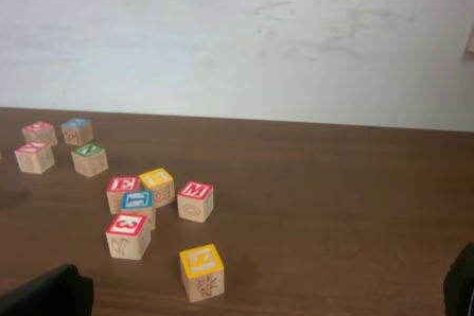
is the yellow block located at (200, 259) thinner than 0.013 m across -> No.
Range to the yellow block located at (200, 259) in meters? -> 0.287 m.
